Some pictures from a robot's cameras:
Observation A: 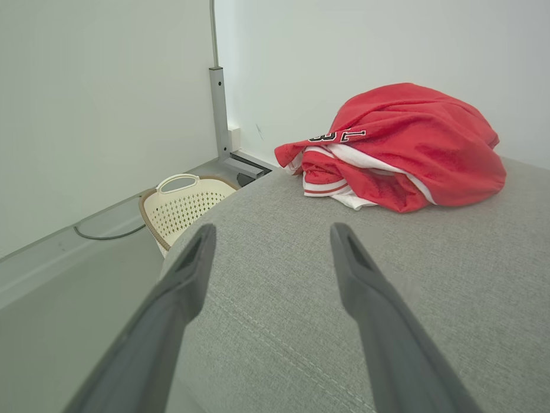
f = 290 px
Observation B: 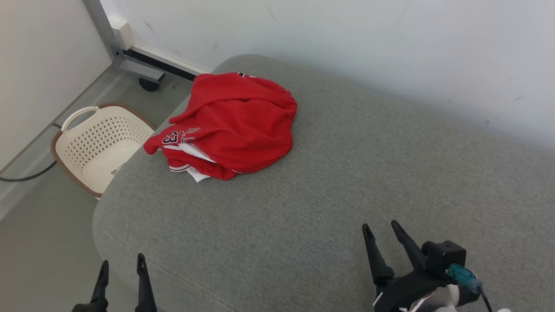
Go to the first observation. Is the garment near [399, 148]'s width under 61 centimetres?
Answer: yes
